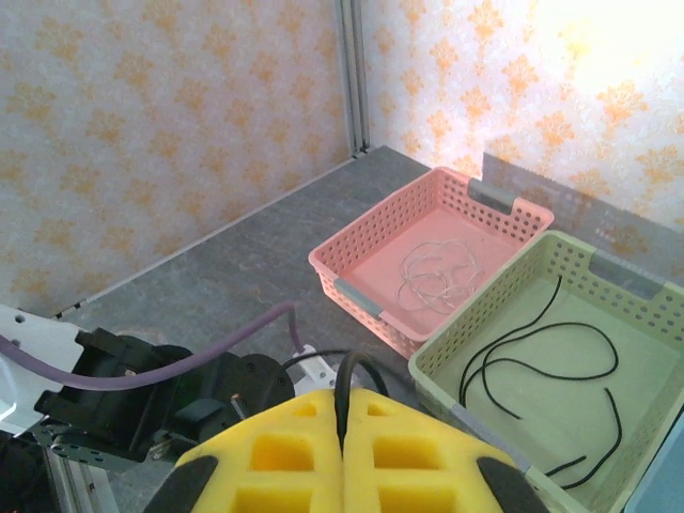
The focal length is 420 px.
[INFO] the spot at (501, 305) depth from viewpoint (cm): 55.3
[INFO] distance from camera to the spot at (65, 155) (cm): 61.4
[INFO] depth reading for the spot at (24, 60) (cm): 53.3
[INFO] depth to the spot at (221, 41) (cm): 67.6
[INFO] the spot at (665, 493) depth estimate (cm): 39.8
